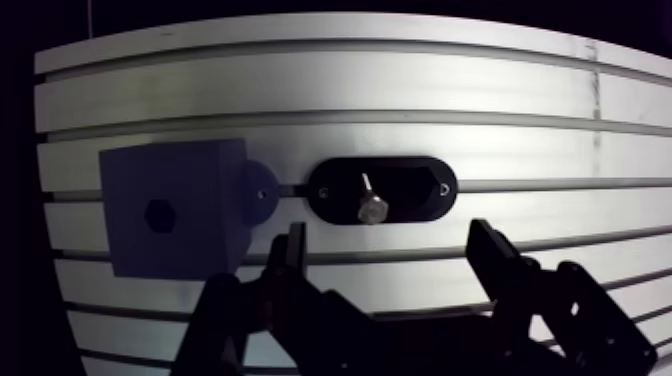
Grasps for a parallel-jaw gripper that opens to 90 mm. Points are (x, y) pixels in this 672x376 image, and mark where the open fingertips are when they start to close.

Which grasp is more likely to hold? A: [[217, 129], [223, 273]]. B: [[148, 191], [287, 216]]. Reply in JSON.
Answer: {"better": "A", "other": "finger_hits_object"}

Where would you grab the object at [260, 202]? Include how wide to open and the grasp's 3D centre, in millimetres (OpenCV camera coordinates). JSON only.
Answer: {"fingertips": [[200, 131], [216, 273]], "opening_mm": 89, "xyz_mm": [-68, 8, 225]}

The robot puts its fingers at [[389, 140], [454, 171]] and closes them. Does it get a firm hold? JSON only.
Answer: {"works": false, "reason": "slips"}

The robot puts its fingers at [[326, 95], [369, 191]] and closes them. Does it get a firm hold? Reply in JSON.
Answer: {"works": false, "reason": "finger_hits_object"}

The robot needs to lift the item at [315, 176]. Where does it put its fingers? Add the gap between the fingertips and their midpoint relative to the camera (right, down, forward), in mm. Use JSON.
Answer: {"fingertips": [[359, 144], [398, 236]], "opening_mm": 66, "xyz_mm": [37, 0, 242]}

